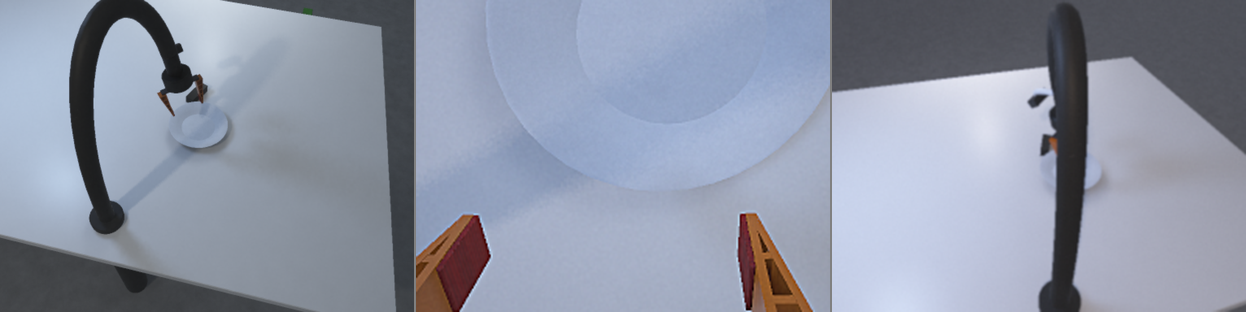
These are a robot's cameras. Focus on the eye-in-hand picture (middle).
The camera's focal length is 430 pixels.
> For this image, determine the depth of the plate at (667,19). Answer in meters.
0.231 meters
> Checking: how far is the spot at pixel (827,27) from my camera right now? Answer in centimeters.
22.3 centimeters
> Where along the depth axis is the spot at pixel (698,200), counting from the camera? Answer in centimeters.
31.2 centimeters
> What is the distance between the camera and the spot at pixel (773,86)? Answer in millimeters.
251 millimeters
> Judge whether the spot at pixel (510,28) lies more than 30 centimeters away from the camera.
no
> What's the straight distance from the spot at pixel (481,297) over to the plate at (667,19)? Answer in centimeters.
25.4 centimeters
